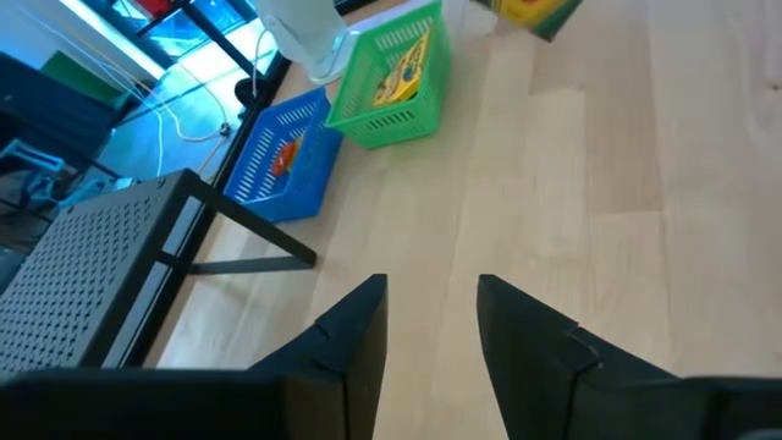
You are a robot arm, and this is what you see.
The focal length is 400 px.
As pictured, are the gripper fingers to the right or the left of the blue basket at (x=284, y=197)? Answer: right
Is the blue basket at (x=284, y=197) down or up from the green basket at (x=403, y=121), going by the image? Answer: down
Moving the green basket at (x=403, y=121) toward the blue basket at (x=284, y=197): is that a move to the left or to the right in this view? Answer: left
